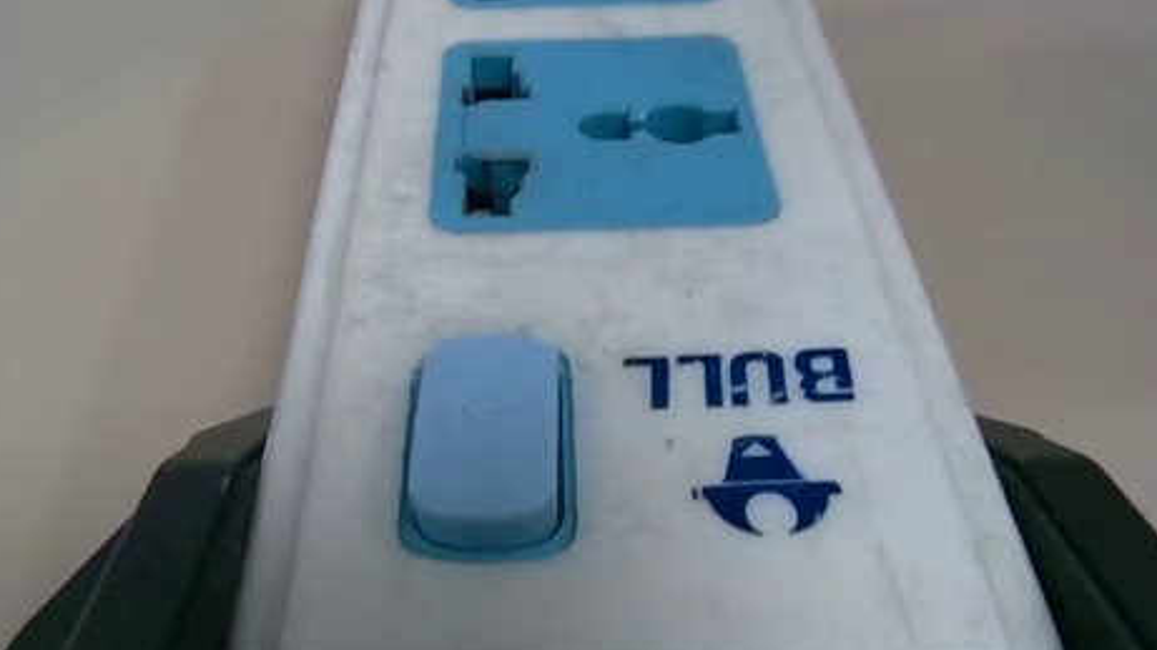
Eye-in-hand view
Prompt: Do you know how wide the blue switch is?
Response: approximately 0.4 in

